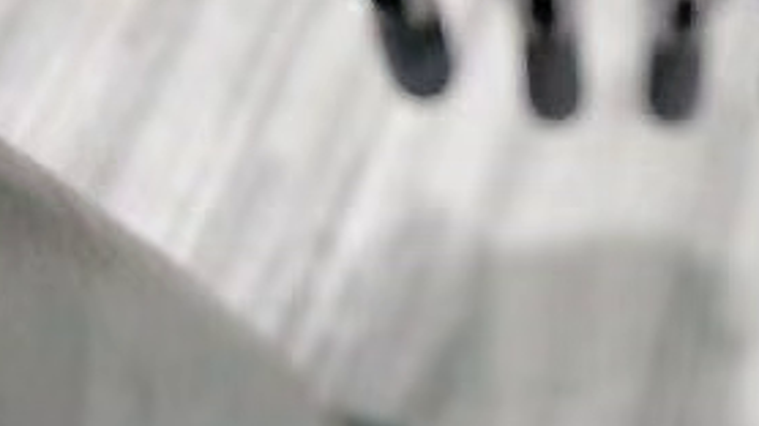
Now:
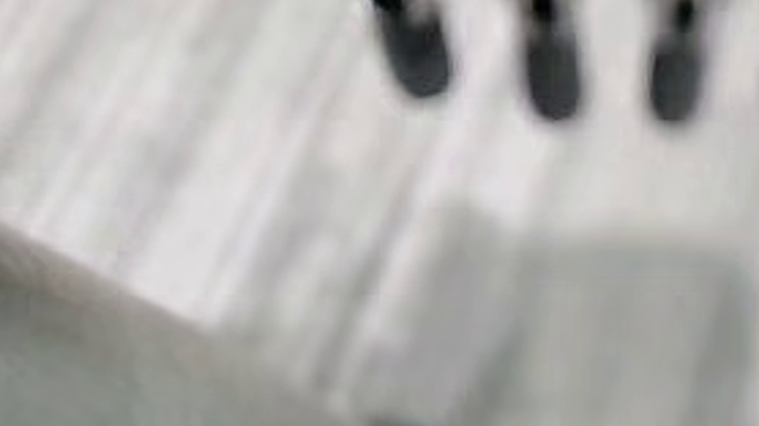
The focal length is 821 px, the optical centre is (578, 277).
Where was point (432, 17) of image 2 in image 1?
on the gripper
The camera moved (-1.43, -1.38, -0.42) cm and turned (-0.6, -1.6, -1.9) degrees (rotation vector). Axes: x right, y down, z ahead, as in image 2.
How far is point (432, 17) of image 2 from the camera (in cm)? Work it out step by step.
Match in image 1: it moves with the camera, so can't triangulate
Estimated depth ~ 15.0 cm
